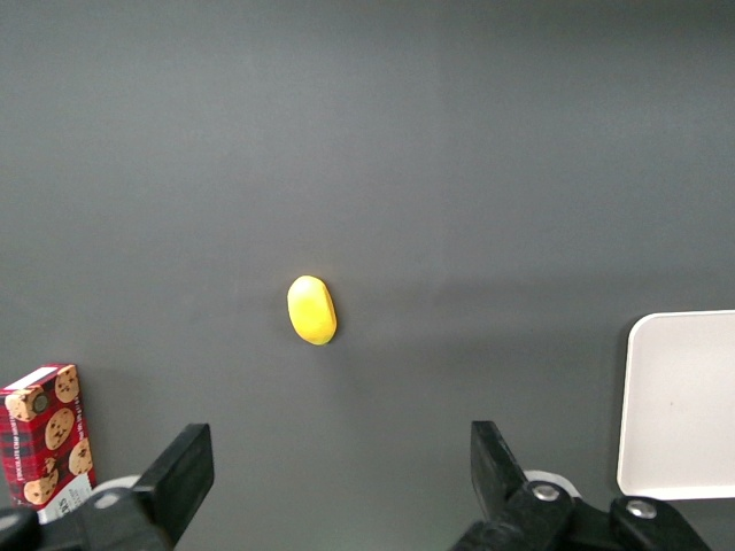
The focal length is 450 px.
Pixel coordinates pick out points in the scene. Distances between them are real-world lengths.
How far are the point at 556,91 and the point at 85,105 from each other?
1.755 ft

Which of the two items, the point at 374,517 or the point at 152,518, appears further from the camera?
the point at 374,517

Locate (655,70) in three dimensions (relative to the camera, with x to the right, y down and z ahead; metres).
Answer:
(0.323, -0.240, 0.502)

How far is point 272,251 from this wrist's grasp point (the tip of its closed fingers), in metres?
0.400

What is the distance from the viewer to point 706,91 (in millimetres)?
508

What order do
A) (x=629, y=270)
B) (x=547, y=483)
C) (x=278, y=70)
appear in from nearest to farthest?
(x=547, y=483)
(x=278, y=70)
(x=629, y=270)

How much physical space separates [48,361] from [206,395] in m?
0.203

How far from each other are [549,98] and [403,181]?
191 mm

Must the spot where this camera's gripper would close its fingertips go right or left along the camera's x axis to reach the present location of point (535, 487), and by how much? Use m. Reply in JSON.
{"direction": "right", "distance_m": 0.051}

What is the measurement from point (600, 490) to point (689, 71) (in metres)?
0.541

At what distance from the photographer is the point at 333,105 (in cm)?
50.4

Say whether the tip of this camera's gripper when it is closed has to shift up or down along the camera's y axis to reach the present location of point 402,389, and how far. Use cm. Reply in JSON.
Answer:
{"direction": "down", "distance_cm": 8.8}

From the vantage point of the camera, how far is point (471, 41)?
49.2 centimetres

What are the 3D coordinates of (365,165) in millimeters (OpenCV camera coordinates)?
(-6, -135, 518)

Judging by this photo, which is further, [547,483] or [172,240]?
[172,240]

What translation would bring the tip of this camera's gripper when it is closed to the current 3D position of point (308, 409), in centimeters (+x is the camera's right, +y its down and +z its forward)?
(-7.0, 11.5, 42.0)

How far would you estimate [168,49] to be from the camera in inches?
19.31

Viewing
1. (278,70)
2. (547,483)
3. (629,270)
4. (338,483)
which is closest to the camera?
(547,483)

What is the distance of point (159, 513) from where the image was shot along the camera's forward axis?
113 mm

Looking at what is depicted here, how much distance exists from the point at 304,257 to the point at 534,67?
342 mm

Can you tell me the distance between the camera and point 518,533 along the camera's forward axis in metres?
0.085

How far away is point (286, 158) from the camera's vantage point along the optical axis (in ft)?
1.692

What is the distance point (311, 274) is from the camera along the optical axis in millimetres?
546

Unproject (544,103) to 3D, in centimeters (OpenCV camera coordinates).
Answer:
(19.9, -20.3, 50.7)

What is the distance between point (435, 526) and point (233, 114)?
0.599 m

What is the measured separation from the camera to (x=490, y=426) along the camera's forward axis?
13.8cm
